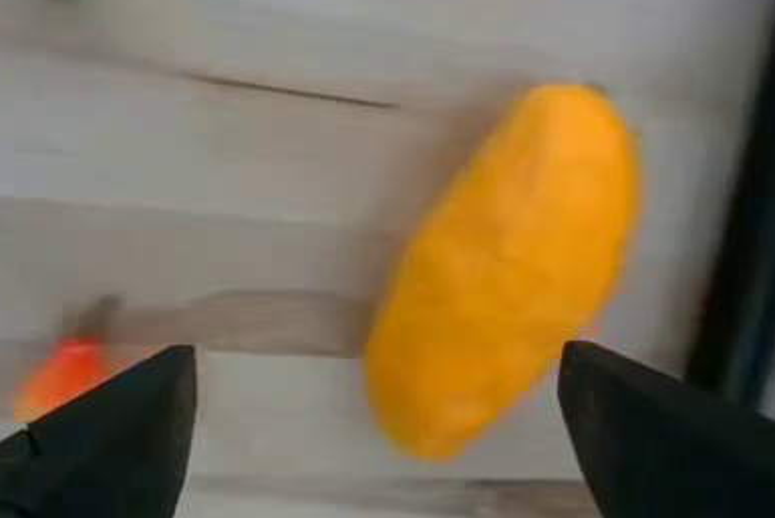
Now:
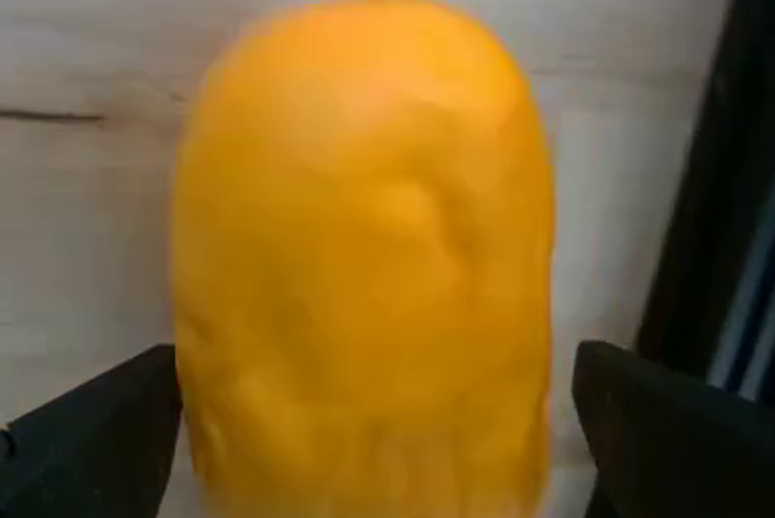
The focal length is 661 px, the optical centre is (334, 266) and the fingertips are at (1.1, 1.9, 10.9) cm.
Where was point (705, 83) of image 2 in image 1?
[745, 110]
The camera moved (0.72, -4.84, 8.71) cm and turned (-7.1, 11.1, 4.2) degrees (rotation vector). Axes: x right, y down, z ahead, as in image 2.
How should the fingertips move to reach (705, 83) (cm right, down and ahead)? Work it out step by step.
In image 1: (745, 110)
Lens distortion: small
With the camera's turn undone = (745, 110) rotated by (7.1, -11.1, -4.2) degrees = (582, 15)
Parallax in x = 582 - 705 = -123 px
Pixels from centre = 582 - 334 = 248 px
Depth = (focal length * move right - pixels from centre * move ahead) / parallax = (661 * 0.72 - 248 * 8.71) / (-123) = (475.92 - 2160.08) / (-123) = -1684.16 / (-123) = 13.7 cm
Right of the camera = (x - centre x) * depth / focal length = (705 - 334) * 13.7 / 661 = 7.7 cm
Down from the camera = (y - centre y) * depth / focal length = (83 - 266) * 13.7 / 661 = -3.8 cm
From the fingertips = (right, down, depth) - fingertips = (7.7, -3.8, 13.7) - (1.1, 1.9, 10.9) = (6.6, -5.7, 2.8) cm
Is that point where the fingertips would close? no
